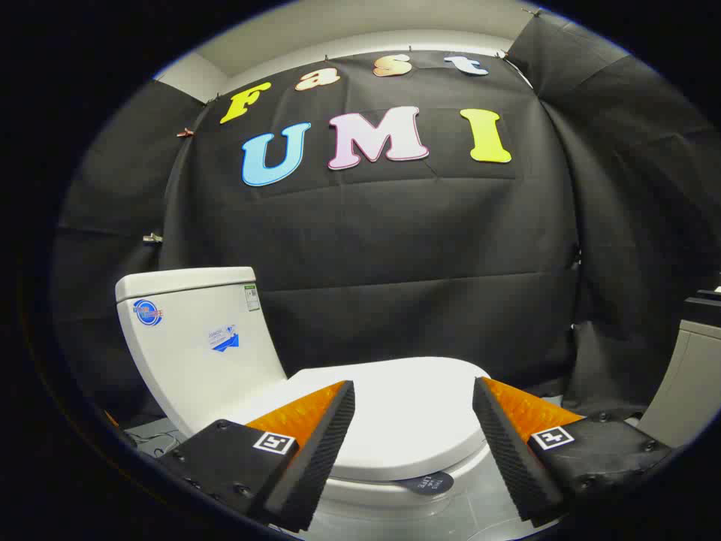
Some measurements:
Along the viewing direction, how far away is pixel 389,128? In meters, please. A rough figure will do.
0.79
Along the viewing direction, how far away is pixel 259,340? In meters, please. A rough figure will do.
0.53
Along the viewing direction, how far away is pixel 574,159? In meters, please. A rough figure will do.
0.58
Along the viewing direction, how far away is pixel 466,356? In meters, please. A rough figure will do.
0.74
